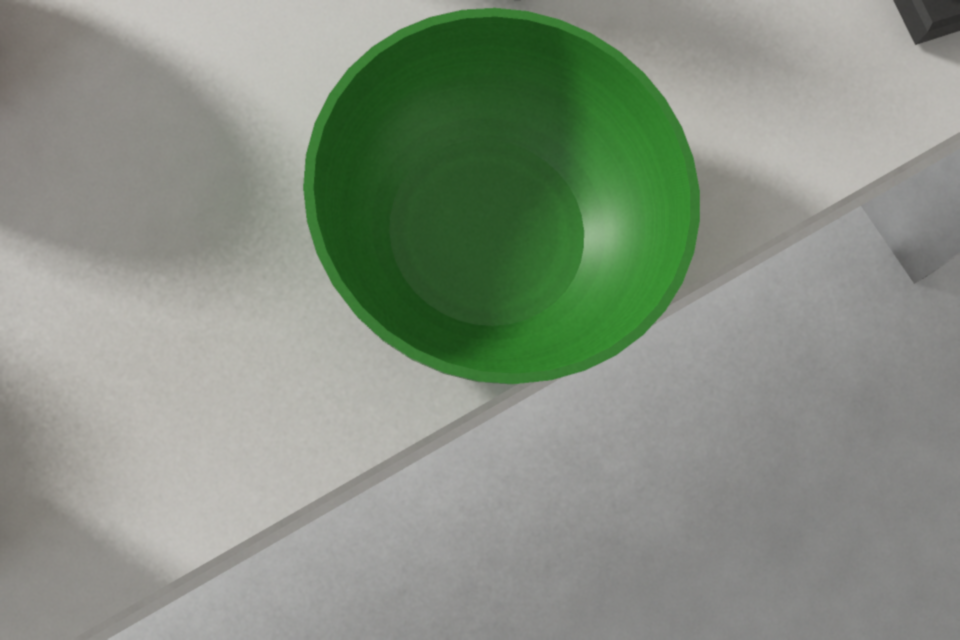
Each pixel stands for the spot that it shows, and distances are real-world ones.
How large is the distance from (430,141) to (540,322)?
0.07 m

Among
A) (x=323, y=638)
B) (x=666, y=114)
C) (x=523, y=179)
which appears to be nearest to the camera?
(x=666, y=114)

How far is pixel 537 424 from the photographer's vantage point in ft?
3.68

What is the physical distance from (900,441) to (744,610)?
0.20 m

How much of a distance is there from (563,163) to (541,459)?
2.226ft

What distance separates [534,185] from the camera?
0.46m

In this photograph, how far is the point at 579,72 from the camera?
441 mm

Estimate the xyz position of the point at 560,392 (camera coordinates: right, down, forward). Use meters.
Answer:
(0.065, 0.058, 1.133)

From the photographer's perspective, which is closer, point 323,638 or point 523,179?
point 523,179

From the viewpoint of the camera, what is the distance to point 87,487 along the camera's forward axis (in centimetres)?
41.4

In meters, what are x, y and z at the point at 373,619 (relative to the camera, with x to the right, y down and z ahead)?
(-0.080, 0.226, 1.063)

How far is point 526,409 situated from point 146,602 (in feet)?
2.39

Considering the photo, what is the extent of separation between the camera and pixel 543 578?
3.573 feet

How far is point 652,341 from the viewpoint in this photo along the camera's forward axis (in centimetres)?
115.5

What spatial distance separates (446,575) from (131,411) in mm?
684

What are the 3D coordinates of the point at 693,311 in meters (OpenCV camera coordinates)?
(0.177, -0.007, 1.167)

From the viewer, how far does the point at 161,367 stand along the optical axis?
427 millimetres

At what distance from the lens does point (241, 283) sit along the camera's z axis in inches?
17.23

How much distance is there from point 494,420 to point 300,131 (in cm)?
68.3

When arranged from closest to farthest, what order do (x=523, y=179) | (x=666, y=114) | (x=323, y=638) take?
1. (x=666, y=114)
2. (x=523, y=179)
3. (x=323, y=638)

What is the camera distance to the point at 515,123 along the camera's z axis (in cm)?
45.6
